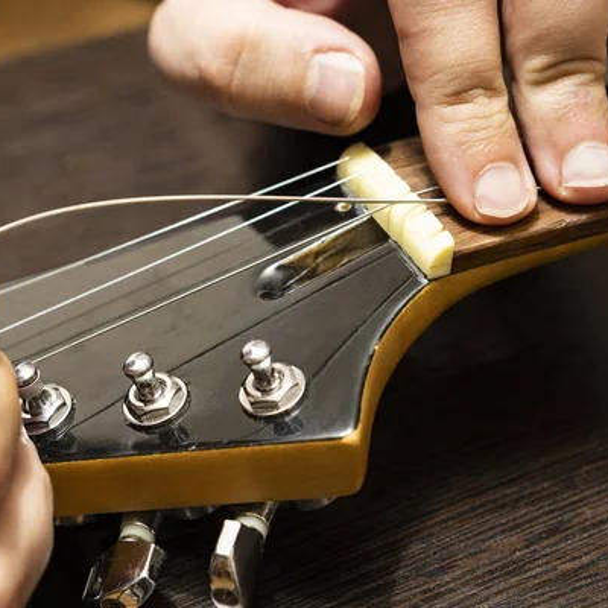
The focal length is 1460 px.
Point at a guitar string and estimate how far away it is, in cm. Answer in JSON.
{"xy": [190, 219], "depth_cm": 31.0}
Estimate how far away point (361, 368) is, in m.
0.269
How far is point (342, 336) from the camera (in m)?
0.275
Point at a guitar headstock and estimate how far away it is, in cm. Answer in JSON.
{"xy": [207, 356], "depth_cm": 27.9}
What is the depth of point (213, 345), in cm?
28.1
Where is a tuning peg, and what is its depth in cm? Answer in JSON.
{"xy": [269, 383], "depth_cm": 26.5}
